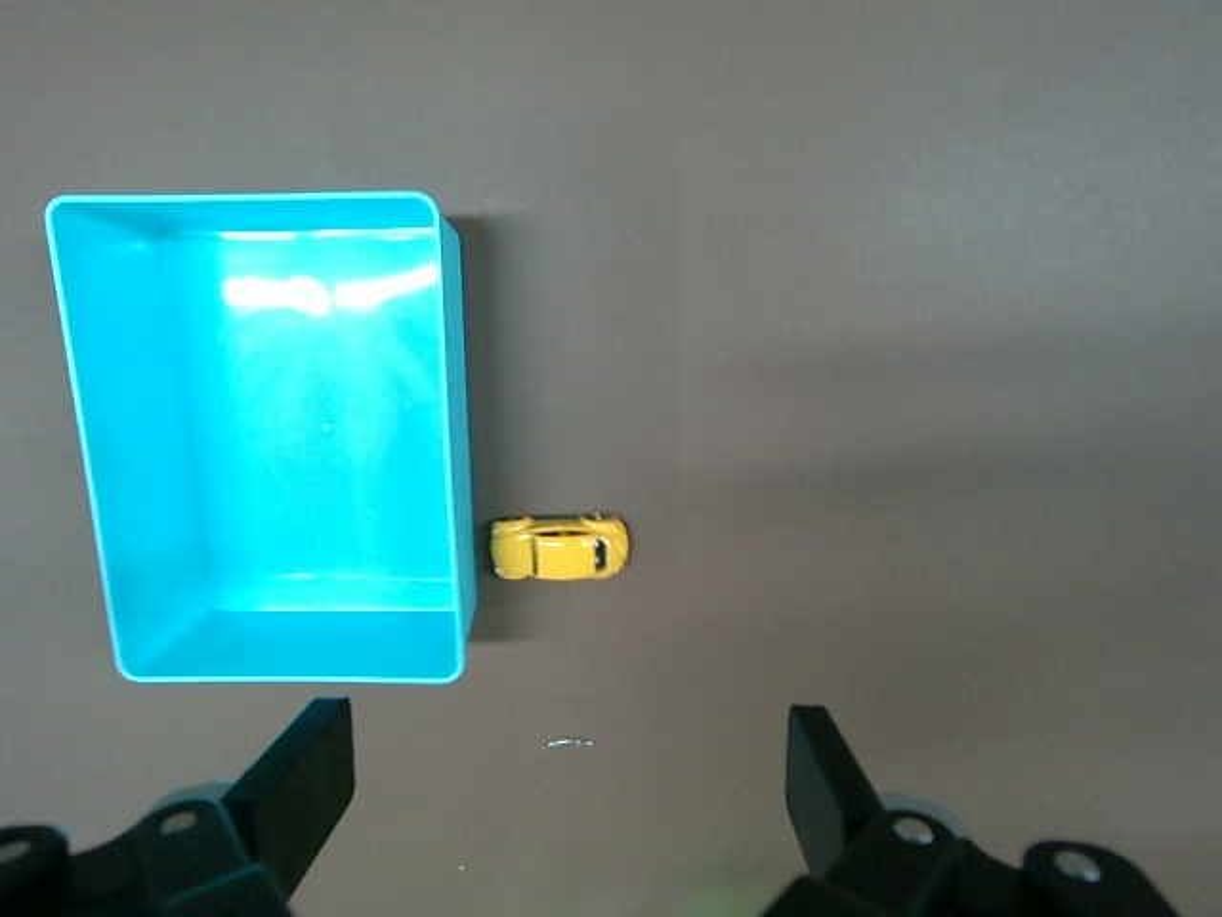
Which side edge of the image is the turquoise rectangular plastic bin at (264, 342) not close to, right or left?
Answer: Right.
To push the turquoise rectangular plastic bin at (264, 342) off the farther of the photo's left and right edges, which side of it do I poke, left or right?
Answer: Left.
